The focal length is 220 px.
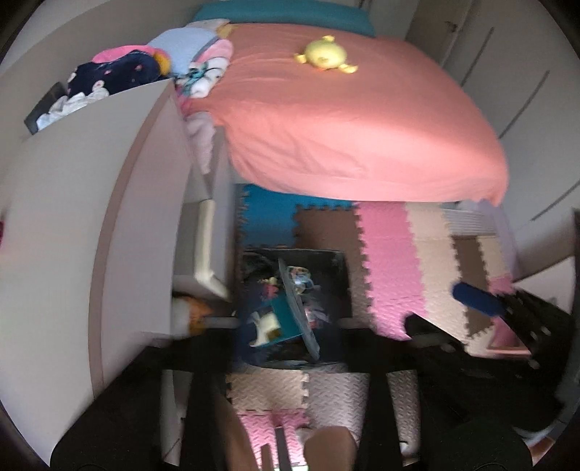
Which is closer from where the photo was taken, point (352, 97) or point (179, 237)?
point (179, 237)

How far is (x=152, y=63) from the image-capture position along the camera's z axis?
0.341 metres

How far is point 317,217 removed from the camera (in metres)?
0.988

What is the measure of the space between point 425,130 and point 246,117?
66.7 centimetres

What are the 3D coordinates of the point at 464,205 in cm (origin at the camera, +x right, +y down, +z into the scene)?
(112.7, -17.3, 112.7)

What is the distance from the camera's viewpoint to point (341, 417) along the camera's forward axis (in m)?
0.636

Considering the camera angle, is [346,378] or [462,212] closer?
[346,378]

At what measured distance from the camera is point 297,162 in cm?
76.3

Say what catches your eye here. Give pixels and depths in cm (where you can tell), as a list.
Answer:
- bin (336, 261): 70.3 cm
- box (286, 311)

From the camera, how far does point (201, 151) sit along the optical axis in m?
0.522

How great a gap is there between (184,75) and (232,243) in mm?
637

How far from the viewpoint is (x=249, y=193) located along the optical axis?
1020mm

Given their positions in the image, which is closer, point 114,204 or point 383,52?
point 114,204

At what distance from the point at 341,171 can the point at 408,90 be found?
0.572 metres

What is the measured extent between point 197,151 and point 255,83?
369mm

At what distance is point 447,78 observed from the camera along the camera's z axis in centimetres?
100.4

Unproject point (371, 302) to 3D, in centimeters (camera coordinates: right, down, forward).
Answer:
(32.8, 28.7, 84.2)

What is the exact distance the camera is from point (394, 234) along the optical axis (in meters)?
0.977
